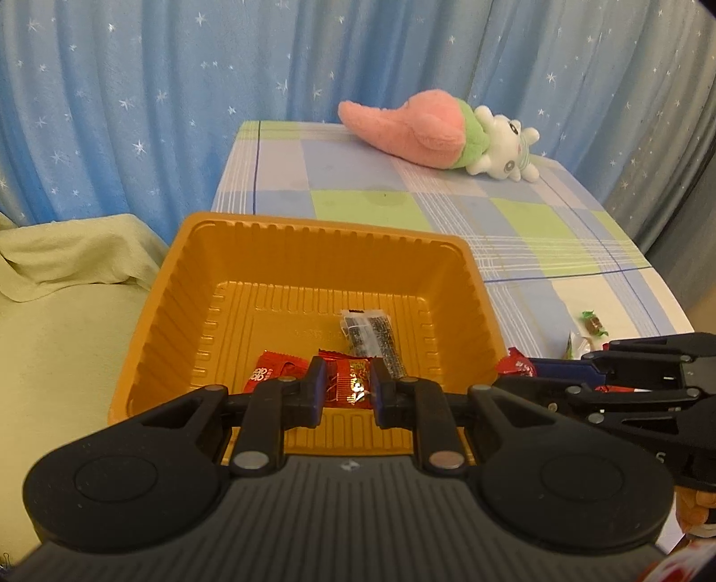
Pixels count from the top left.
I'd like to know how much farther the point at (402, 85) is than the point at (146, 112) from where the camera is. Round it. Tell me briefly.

About 12cm further away.

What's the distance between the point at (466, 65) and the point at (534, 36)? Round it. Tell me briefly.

24cm or so.

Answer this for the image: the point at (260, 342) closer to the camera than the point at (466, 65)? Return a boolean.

true

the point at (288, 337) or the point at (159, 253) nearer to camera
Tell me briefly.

Should be the point at (288, 337).

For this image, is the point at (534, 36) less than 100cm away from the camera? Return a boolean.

true

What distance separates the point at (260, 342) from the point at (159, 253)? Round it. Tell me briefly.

Straight line: 56cm.

